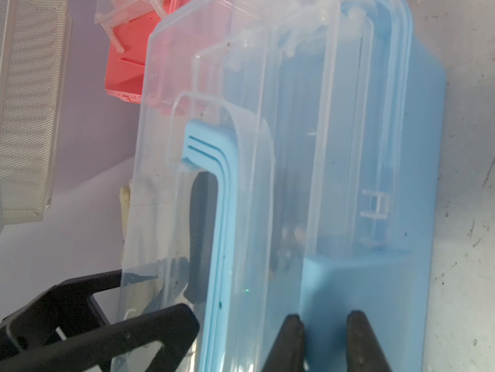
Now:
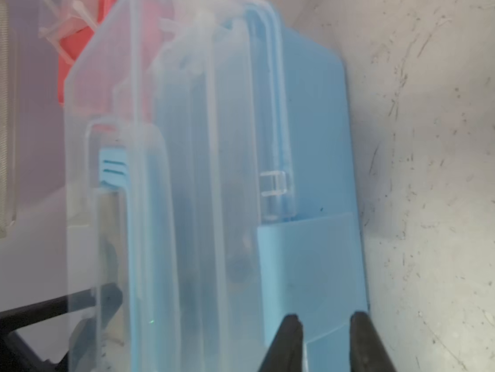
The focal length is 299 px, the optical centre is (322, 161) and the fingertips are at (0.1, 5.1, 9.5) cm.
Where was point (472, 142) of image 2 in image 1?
out of view
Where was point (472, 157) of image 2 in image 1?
out of view
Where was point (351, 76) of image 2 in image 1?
[462, 74]
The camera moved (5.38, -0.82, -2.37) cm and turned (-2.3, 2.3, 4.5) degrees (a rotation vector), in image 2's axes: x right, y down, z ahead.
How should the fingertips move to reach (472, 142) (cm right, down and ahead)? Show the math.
In image 1: out of view, so can't triangulate
Depth by eye ≈ 15.7 cm
Right of the camera = (x - centre x) · depth / focal length = (472 - 322) · 15.7 / 299 = 7.9 cm
Down from the camera = (y - centre y) · depth / focal length = (142 - 161) · 15.7 / 299 = -1.0 cm
Offset = (right, down, depth) - fingertips = (7.9, -1.0, 15.7) - (0.1, 5.1, 9.5) = (7.8, -6.1, 6.2) cm
If I closed now, would that point be between the fingertips? no
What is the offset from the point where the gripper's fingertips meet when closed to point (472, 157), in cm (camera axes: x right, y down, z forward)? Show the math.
In image 1: out of view, so can't triangulate
Depth by eye ≈ 15.7 cm
Right of the camera = (x - centre x) · depth / focal length = (472 - 322) · 15.7 / 299 = 7.9 cm
Down from the camera = (y - centre y) · depth / focal length = (157 - 161) · 15.7 / 299 = -0.2 cm
Offset = (right, down, depth) - fingertips = (7.9, -0.2, 15.7) - (0.1, 5.1, 9.5) = (7.8, -5.3, 6.2) cm
If I closed now, would that point be between the fingertips? no
